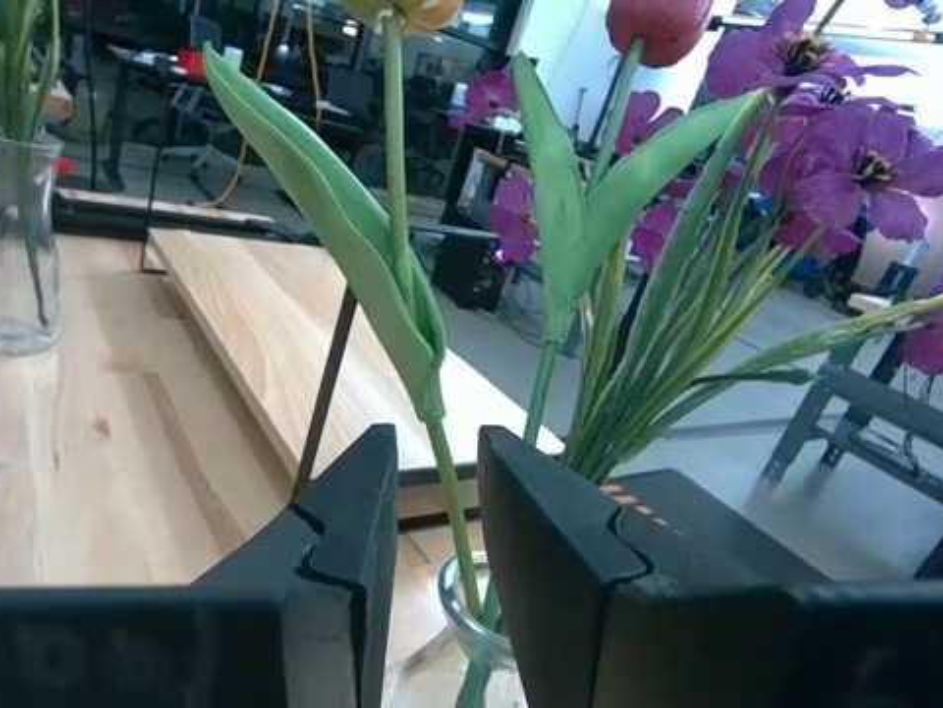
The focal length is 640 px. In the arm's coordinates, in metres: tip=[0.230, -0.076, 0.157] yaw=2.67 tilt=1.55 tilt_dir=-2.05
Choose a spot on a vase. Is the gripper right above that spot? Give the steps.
Vase: pixel (12, 272)
Going straight down, the gripper lands: below the picture
Gap right in the picture ≈ -0.239 m
Gap up in the picture ≈ 0.307 m
Picture right, in the arm's axes = (cos(yaw), sin(yaw)) = (cos(2.67), sin(2.67)) = (-0.891, 0.454)
Picture up, in the arm's axes = (-sin(yaw), cos(yaw)) = (-0.454, -0.891)
Move = gap right * picture right + gap up * picture up = -0.239 * (-0.891, 0.454) + 0.307 * (-0.454, -0.891) = (0.074, -0.382) m
New position = tip + move = (0.230, -0.076) + (0.074, -0.382) = (0.304, -0.458) m
Length of the move = sqrt(0.074^2 + (-0.382)^2) = 0.389 m
Lined up (within 0.02 m)? 0.389 >= 0.02, so no
